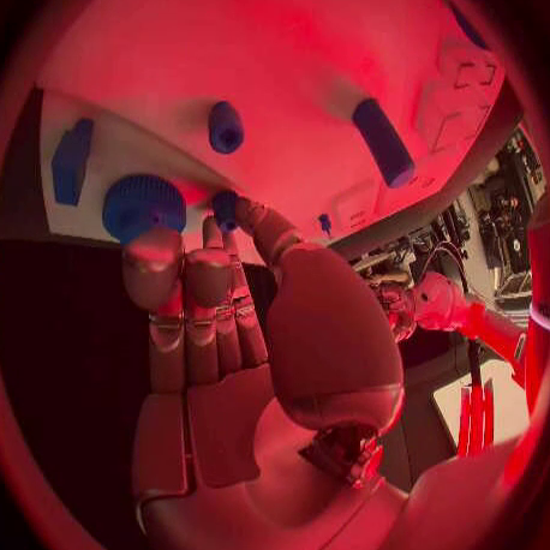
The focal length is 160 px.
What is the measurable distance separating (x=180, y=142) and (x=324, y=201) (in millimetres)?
144

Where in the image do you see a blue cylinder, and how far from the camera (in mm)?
(382, 142), 55 mm

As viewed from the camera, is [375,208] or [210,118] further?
[375,208]

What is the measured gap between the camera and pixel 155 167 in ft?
0.21

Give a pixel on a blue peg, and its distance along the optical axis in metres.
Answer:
(226, 127), 0.044 metres

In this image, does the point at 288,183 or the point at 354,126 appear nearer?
the point at 354,126

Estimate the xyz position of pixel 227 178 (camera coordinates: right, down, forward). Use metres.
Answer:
(-0.030, -0.049, 0.092)

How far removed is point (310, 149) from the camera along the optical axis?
0.09m

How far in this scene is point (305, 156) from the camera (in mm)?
92

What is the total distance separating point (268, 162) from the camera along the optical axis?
0.290ft

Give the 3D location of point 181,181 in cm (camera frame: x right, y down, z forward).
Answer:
(-5.8, -4.7, 8.4)

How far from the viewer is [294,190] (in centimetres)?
12.7

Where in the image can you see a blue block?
(72, 159)

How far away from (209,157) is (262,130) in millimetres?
29

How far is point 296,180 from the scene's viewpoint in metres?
0.12

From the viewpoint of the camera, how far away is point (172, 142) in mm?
54

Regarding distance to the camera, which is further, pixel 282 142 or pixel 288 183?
pixel 288 183

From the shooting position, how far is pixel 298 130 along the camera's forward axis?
0.233 ft

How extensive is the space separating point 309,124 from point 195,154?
0.194 feet

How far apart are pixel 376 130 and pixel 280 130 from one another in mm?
48
